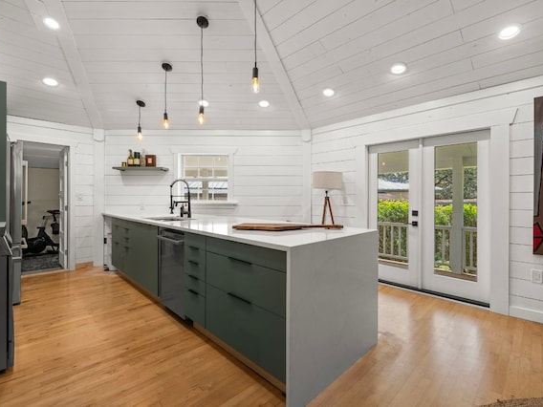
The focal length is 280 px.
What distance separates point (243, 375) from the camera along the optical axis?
5.85 feet

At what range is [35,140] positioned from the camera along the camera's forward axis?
13.6 feet

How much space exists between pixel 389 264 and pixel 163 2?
153 inches

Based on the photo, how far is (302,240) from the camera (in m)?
1.63

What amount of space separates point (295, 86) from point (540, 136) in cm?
264

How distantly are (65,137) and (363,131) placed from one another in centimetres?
444

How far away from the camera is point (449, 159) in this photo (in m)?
3.11

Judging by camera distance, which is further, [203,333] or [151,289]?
[151,289]

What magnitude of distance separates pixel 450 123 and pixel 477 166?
537 mm

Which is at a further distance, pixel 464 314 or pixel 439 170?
pixel 439 170

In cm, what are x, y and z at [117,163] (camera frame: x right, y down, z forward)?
(-253, -65, 475)

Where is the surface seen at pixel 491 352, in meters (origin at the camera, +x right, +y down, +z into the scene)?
(1.61, 1.08, 2.02)

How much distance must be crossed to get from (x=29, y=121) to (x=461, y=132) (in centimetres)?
562

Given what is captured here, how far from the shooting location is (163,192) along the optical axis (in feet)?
15.7

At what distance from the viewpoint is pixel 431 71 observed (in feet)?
9.49

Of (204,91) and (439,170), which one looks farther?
(204,91)

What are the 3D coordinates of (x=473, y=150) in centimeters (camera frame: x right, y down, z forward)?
(214, -56, 294)

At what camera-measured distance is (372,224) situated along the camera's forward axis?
3.84 meters

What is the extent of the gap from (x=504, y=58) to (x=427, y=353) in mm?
2636

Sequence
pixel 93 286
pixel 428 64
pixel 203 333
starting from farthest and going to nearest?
1. pixel 93 286
2. pixel 428 64
3. pixel 203 333

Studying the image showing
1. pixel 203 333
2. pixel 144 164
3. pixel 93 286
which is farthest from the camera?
pixel 144 164

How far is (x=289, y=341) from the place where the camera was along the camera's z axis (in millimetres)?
1445

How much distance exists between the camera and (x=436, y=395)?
1587mm
